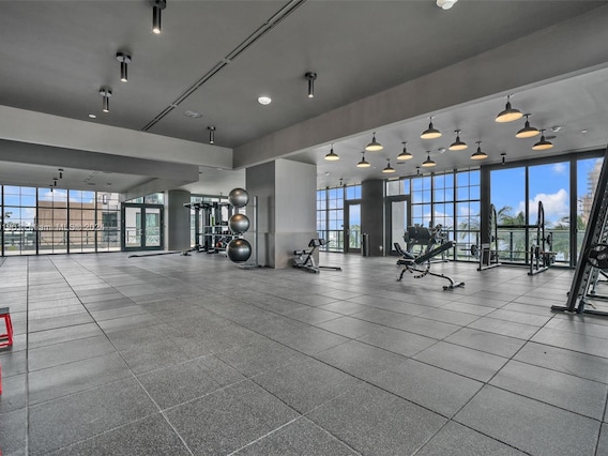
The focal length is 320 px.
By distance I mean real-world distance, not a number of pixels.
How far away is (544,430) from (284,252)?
7402 mm

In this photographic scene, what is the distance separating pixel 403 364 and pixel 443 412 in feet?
2.17

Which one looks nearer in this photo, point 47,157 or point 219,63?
point 219,63

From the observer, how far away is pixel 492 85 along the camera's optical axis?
4040 mm

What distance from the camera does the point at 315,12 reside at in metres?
3.36

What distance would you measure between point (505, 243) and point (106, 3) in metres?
11.3

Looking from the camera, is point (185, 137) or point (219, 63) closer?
point (219, 63)

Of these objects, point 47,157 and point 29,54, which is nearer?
point 29,54

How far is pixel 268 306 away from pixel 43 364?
2.48 metres

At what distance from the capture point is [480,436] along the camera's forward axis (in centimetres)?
171

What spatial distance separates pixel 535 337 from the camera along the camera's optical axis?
3.22 m

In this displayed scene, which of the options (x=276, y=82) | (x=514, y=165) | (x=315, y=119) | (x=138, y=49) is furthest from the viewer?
(x=514, y=165)

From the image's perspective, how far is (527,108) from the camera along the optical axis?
5.55 m

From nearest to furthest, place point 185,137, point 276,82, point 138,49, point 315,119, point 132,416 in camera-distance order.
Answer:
point 132,416
point 138,49
point 276,82
point 315,119
point 185,137

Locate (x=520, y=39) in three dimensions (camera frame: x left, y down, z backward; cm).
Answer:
(-262, -228, -375)

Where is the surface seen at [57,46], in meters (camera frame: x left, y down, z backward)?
(3.08, -2.26, -4.00)

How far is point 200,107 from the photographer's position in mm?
6078

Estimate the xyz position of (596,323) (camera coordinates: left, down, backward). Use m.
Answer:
(-3.51, 1.15, -3.71)

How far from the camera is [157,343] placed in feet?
10.3

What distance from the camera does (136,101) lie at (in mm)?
5771

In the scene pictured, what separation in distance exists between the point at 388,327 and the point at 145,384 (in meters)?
2.45

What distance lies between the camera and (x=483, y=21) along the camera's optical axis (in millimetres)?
3471

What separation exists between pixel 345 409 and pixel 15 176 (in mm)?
14344
